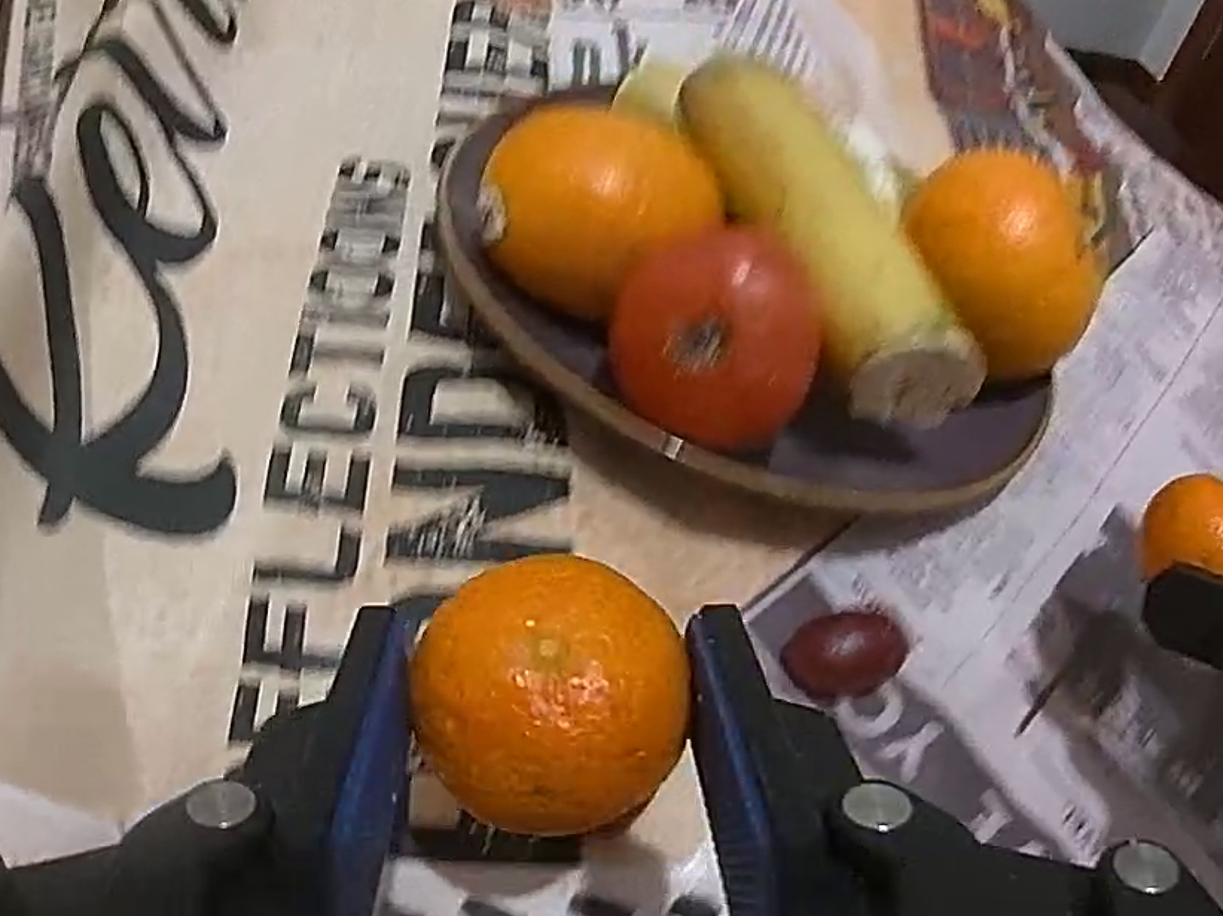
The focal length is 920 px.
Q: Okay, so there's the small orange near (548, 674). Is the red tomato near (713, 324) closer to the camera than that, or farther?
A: farther
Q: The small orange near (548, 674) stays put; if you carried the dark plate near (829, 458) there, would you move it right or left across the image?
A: left
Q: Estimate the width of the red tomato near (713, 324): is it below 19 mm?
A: no
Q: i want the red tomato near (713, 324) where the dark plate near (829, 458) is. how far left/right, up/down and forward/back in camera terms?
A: 37 mm right, then 30 mm down, then 37 mm forward
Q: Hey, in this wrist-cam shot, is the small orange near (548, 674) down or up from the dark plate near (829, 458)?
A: down
